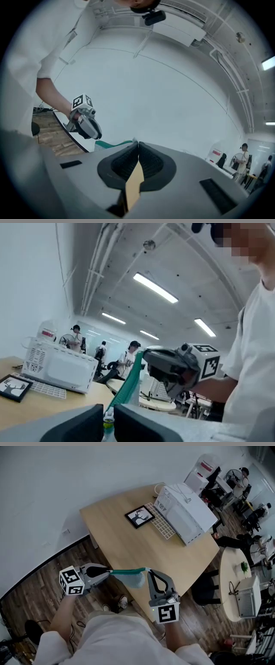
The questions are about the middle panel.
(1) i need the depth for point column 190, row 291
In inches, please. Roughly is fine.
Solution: About 134 inches.
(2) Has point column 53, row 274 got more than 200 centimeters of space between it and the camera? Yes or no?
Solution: No.
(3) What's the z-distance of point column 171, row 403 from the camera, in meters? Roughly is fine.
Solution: About 1.25 meters.
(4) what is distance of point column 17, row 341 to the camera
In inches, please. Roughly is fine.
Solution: About 32 inches.
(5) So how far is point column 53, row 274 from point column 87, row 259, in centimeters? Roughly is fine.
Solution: About 192 centimeters.
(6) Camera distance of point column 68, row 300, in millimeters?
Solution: About 2894 millimeters.
